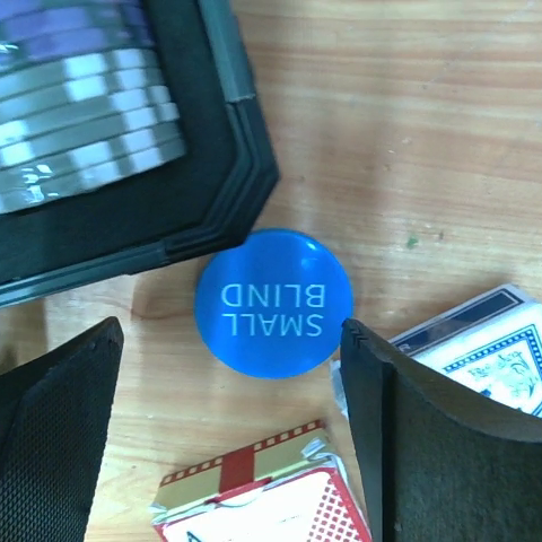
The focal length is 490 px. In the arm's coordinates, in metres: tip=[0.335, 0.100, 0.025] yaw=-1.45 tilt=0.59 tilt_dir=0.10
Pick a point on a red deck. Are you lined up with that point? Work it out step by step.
Red deck: pixel (263, 503)
Going straight down, the gripper lands at: (233, 322)
Gap right in the picture ~ 0.010 m
Gap up in the picture ~ -0.058 m
Picture right, in the arm's axes = (cos(yaw), sin(yaw)) = (cos(-1.45), sin(-1.45)) = (0.121, -0.993)
Picture up, in the arm's axes = (-sin(yaw), cos(yaw)) = (0.993, 0.121)
Move = gap right * picture right + gap up * picture up = 0.010 * (0.121, -0.993) + (-0.058) * (0.993, 0.121) = (-0.056, -0.017) m
Target = tip + move = (0.335, 0.100) + (-0.056, -0.017) = (0.279, 0.083) m
Length of the move = sqrt((-0.056)**2 + (-0.017)**2) = 0.059 m
Lined up (within 0.02 m)? 0.059 >= 0.02, so no
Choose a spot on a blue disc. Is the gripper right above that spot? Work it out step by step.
Blue disc: pixel (272, 300)
Going straight down, the gripper lands at: (233, 322)
Gap right in the picture ~ 0.013 m
Gap up in the picture ~ 0.007 m
Picture right, in the arm's axes = (cos(yaw), sin(yaw)) = (cos(-1.45), sin(-1.45)) = (0.121, -0.993)
Picture up, in the arm's axes = (-sin(yaw), cos(yaw)) = (0.993, 0.121)
Move = gap right * picture right + gap up * picture up = 0.013 * (0.121, -0.993) + 0.007 * (0.993, 0.121) = (0.009, -0.012) m
Target = tip + move = (0.335, 0.100) + (0.009, -0.012) = (0.344, 0.088) m
Length of the move = sqrt(0.009**2 + (-0.012)**2) = 0.015 m
Lined up (within 0.02 m)? 0.015 < 0.02, so yes
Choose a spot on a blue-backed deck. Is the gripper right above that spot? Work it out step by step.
Blue-backed deck: pixel (500, 350)
Going straight down, the gripper lands at: (233, 322)
Gap right in the picture ~ 0.081 m
Gap up in the picture ~ -0.004 m
Picture right, in the arm's axes = (cos(yaw), sin(yaw)) = (cos(-1.45), sin(-1.45)) = (0.121, -0.993)
Picture up, in the arm's axes = (-sin(yaw), cos(yaw)) = (0.993, 0.121)
Move = gap right * picture right + gap up * picture up = 0.081 * (0.121, -0.993) + (-0.004) * (0.993, 0.121) = (0.006, -0.081) m
Target = tip + move = (0.335, 0.100) + (0.006, -0.081) = (0.341, 0.019) m
Length of the move = sqrt(0.006**2 + (-0.081)**2) = 0.081 m
Lined up (within 0.02 m)? 0.081 >= 0.02, so no
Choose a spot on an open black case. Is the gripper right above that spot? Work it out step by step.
Open black case: pixel (242, 146)
Going straight down, the gripper lands at: (233, 322)
Gap right in the picture ~ 0.004 m
Gap up in the picture ~ 0.057 m
Picture right, in the arm's axes = (cos(yaw), sin(yaw)) = (cos(-1.45), sin(-1.45)) = (0.121, -0.993)
Picture up, in the arm's axes = (-sin(yaw), cos(yaw)) = (0.993, 0.121)
Move = gap right * picture right + gap up * picture up = 0.004 * (0.121, -0.993) + 0.057 * (0.993, 0.121) = (0.057, 0.003) m
Target = tip + move = (0.335, 0.100) + (0.057, 0.003) = (0.392, 0.103) m
Length of the move = sqrt(0.057**2 + 0.003**2) = 0.057 m
Lined up (within 0.02 m)? 0.057 >= 0.02, so no
